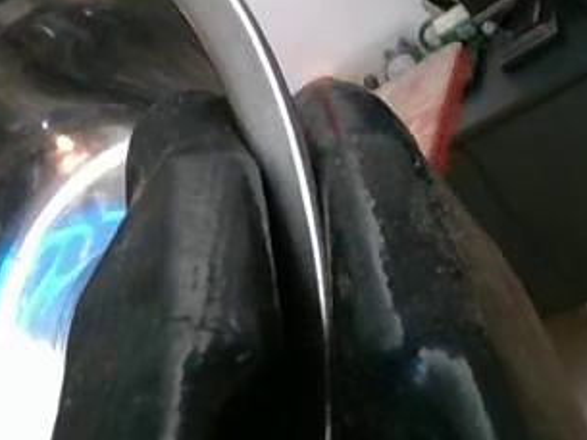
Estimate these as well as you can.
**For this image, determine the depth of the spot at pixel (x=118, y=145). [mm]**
152mm

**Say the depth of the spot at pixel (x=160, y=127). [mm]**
79mm

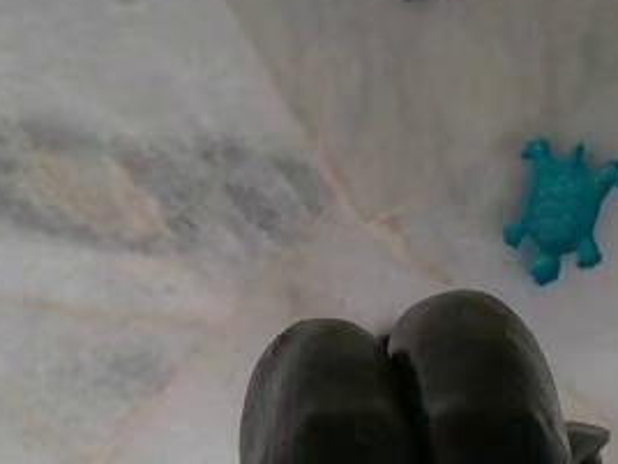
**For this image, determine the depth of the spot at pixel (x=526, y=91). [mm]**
657mm

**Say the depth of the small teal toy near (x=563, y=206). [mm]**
642mm

